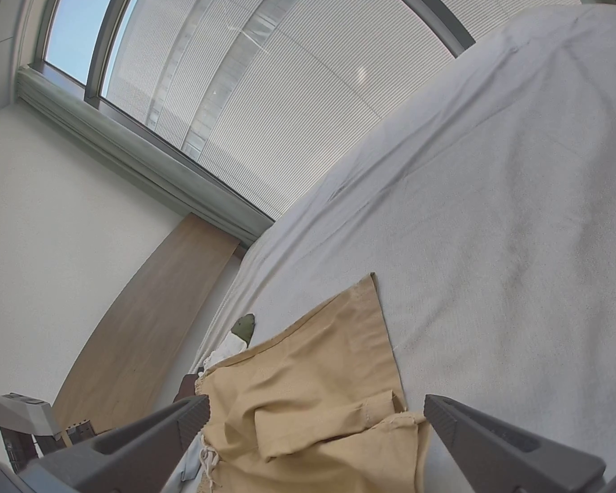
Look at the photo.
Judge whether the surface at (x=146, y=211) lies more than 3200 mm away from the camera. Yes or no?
no

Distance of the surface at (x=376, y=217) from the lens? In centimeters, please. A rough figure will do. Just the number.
40

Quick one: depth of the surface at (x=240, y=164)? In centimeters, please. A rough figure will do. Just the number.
136

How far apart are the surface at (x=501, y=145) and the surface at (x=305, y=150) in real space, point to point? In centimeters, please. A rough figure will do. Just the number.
108

